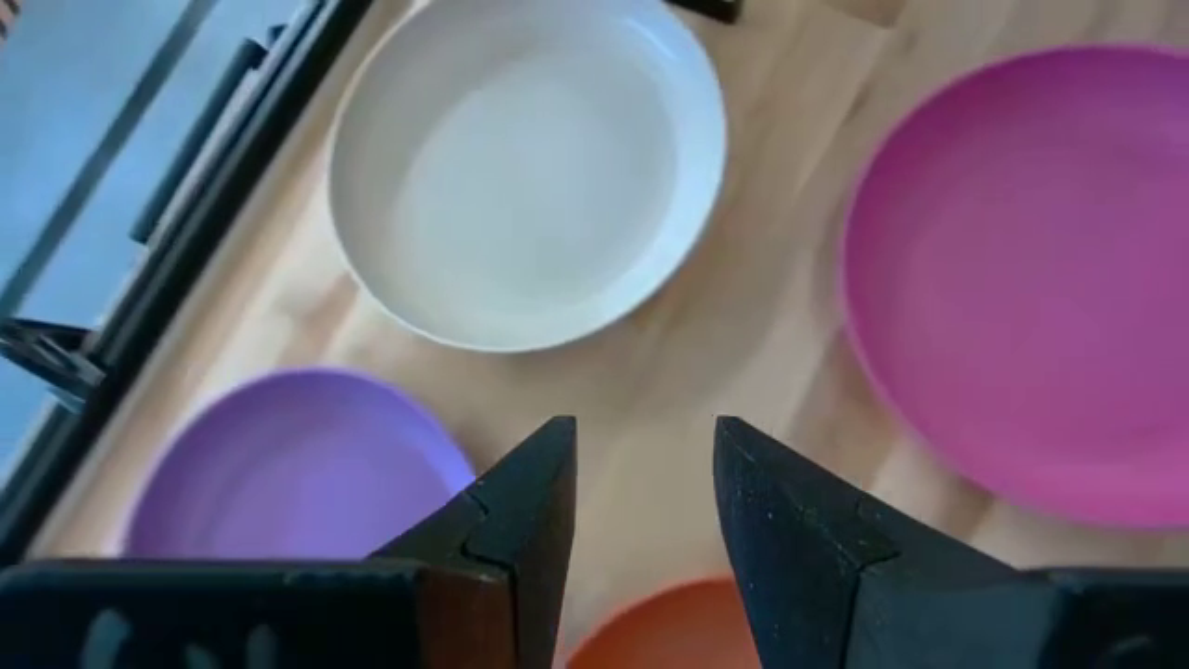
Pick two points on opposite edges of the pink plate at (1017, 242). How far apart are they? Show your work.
Actual size ~ 18.6 cm
Edge pixels: (1016, 60), (1016, 500)
Apparent size = 500 - 60 = 440 px
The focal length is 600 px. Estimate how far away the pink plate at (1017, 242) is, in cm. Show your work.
Depth = focal length * actual size / apparent size = 600 * 18.6 / 440 = 25.4 cm
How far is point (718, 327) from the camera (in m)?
0.284
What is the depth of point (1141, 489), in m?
0.229
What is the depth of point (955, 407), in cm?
25.4
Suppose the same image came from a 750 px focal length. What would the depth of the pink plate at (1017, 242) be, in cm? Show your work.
Depth = focal length * actual size / apparent size = 750 * 18.6 / 440 = 31.7 cm
